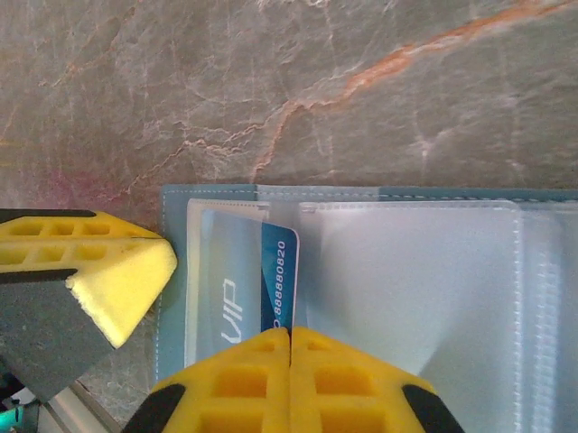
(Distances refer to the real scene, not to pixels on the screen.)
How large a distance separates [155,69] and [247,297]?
11.1 centimetres

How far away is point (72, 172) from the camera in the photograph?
8.27 inches

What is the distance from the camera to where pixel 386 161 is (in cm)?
9.8

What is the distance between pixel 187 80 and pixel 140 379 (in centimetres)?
14.2

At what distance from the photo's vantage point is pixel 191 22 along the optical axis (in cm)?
14.5

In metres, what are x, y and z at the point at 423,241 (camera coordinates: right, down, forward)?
(0.033, 0.007, 0.090)

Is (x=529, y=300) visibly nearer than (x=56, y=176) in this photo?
Yes

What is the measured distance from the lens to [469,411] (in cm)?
8.3

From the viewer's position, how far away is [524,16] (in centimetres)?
7.9

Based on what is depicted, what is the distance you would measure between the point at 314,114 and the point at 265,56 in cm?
3.0

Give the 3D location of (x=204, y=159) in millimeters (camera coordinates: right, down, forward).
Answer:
(-35, -22, 141)

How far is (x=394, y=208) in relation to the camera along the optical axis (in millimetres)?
95

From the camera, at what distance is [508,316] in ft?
0.250

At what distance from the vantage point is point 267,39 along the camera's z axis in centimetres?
12.1

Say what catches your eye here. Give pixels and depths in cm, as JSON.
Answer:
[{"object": "blue card", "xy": [277, 270], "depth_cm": 10.4}]

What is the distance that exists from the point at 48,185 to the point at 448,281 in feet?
0.821

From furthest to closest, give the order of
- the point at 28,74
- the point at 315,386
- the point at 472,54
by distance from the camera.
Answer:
the point at 28,74
the point at 472,54
the point at 315,386

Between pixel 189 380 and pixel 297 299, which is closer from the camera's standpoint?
pixel 189 380
